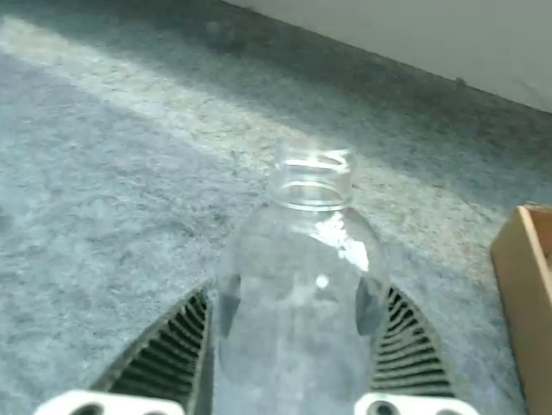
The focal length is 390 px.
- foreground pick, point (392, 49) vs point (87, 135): Point (87, 135)
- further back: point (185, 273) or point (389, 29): Point (389, 29)
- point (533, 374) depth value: 192 millimetres
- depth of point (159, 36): 395 millimetres
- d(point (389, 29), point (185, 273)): 332 millimetres
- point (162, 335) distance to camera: 94 millimetres
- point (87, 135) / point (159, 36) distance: 161 millimetres
